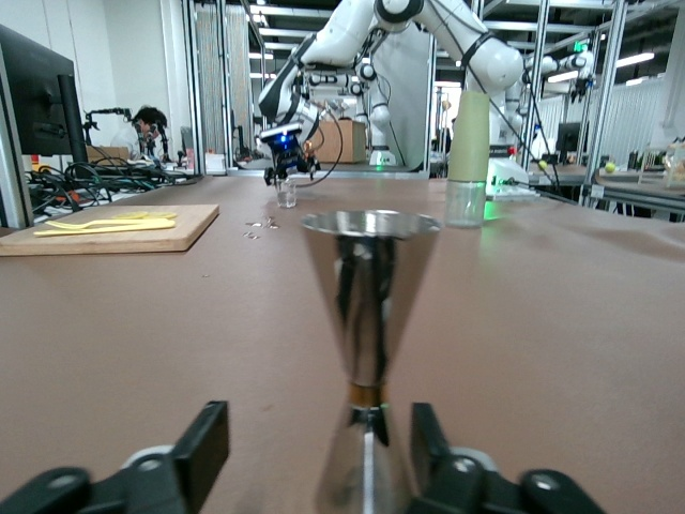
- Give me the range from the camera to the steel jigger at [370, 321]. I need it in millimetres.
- 144 mm
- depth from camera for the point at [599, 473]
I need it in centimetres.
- 18.2 cm
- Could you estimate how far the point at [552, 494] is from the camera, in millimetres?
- 97 mm
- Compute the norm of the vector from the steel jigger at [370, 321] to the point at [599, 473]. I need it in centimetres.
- 13.3 cm
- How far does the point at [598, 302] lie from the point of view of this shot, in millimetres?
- 391 mm
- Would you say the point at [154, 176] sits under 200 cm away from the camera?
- yes
